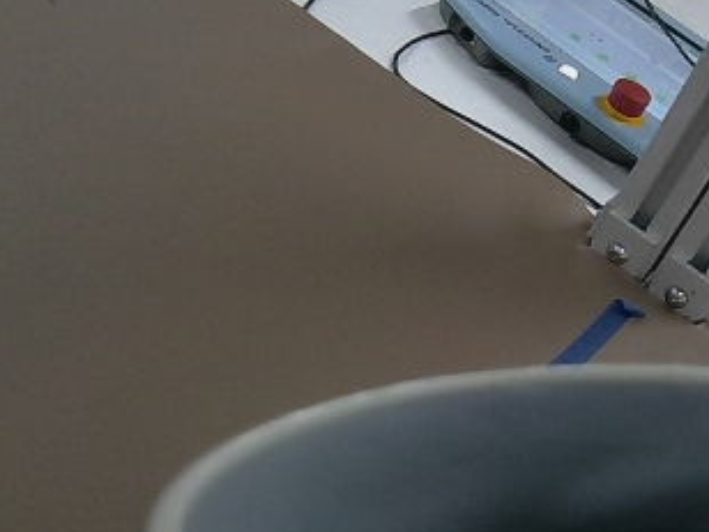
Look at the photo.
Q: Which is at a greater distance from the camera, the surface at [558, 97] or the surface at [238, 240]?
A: surface at [558, 97]
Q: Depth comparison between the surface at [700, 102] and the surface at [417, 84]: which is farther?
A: surface at [417, 84]
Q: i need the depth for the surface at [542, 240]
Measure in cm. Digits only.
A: 47.4
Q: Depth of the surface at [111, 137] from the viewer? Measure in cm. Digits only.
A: 44.0
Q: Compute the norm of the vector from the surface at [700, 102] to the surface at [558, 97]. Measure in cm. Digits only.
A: 34.3
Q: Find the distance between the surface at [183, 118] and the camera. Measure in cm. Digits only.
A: 46.4
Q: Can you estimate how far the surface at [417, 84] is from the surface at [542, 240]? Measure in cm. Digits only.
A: 31.2
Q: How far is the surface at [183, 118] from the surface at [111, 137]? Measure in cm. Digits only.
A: 3.5
